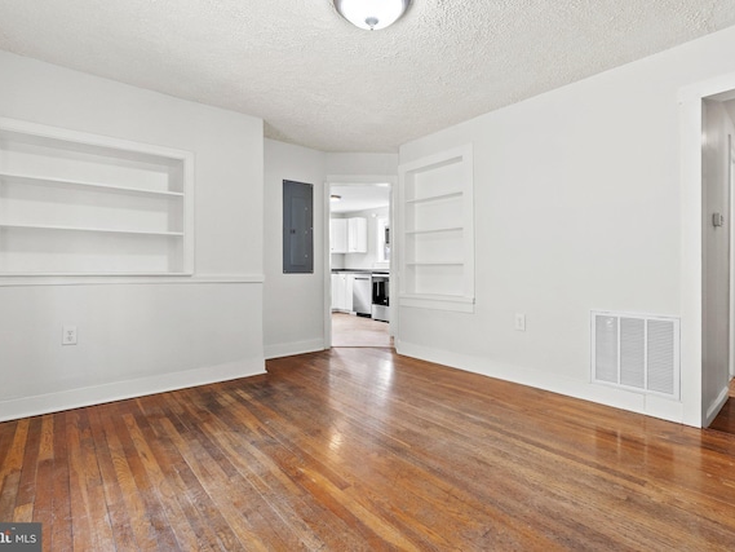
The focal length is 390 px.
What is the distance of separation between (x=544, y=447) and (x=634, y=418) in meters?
0.90

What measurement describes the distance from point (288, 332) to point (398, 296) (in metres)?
1.36

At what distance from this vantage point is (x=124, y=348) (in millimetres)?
3041

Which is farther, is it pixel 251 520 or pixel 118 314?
pixel 118 314

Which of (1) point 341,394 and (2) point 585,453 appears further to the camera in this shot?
(1) point 341,394

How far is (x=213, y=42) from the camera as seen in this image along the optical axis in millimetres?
2467

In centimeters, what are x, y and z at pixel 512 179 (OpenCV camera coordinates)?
(128, -86, 350)

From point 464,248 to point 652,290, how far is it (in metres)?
1.62

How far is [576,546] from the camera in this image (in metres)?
1.40

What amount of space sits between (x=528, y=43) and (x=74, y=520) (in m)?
3.40

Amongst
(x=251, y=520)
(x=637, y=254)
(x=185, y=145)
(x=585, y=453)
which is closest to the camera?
(x=251, y=520)

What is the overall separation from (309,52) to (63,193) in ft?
6.82

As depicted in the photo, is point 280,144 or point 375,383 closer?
point 375,383

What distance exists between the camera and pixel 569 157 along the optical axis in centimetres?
309

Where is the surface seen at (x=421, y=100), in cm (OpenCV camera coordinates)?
(46, -150, 336)

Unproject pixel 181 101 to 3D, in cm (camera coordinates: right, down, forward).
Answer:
(-158, -148, 334)

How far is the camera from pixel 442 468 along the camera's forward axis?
1938 millimetres

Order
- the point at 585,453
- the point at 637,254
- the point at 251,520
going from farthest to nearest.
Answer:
1. the point at 637,254
2. the point at 585,453
3. the point at 251,520

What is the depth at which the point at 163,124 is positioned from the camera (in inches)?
128

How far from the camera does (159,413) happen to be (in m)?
2.71

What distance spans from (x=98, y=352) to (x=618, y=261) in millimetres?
3856

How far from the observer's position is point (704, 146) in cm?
248

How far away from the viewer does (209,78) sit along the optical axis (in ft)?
9.68
